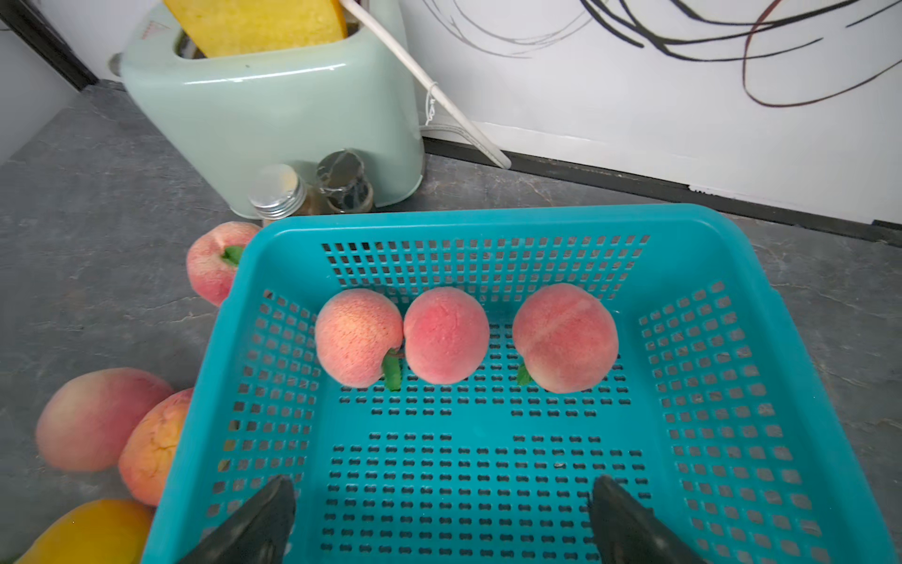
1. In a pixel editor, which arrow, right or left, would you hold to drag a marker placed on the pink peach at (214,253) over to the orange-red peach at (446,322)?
Right.
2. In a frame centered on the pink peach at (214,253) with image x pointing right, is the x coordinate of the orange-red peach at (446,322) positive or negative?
Positive.
